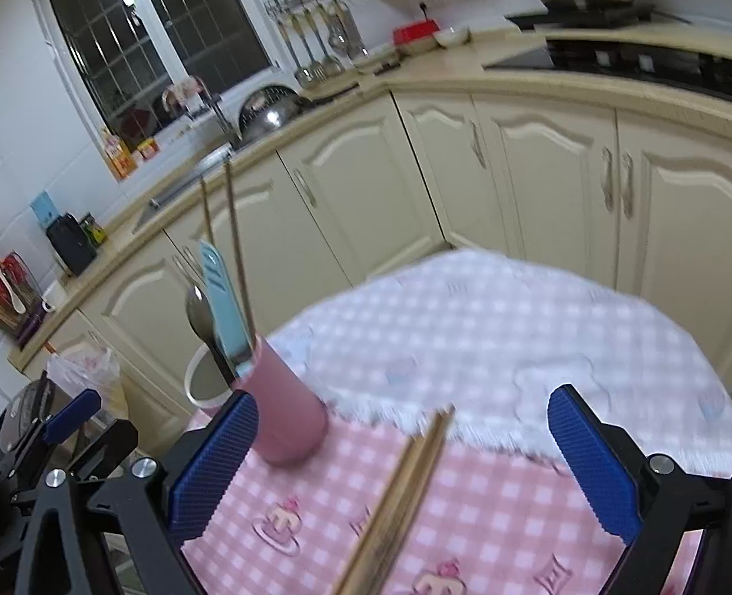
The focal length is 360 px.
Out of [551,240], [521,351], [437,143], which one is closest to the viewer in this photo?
[521,351]

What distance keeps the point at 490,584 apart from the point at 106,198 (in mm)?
1807

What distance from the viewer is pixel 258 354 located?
0.862 feet

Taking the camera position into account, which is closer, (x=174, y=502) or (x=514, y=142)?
(x=174, y=502)

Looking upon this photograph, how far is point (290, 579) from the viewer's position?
0.740ft

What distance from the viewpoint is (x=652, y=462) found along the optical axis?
0.06 meters

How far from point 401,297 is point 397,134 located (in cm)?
96.4

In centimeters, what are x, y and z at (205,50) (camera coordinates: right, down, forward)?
(-77.1, -110.6, 126.1)

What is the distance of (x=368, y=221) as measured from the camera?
1.30 meters

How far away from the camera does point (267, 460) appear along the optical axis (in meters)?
0.32

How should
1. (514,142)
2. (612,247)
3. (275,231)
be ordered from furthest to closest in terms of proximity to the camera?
(275,231)
(514,142)
(612,247)

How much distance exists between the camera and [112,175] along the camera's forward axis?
1279 millimetres

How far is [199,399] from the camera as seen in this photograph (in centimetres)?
26.8

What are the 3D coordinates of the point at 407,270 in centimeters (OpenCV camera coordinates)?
(5.0, -3.3, 43.1)

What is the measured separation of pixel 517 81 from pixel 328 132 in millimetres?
646

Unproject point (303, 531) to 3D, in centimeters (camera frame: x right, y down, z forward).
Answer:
(-5.7, 19.5, 25.6)

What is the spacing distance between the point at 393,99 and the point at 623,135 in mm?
826

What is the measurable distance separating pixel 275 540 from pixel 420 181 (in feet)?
4.17

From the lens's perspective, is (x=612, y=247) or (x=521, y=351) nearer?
(x=521, y=351)

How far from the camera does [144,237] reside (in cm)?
97.4

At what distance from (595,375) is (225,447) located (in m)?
0.27

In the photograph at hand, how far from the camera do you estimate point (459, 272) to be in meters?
0.39
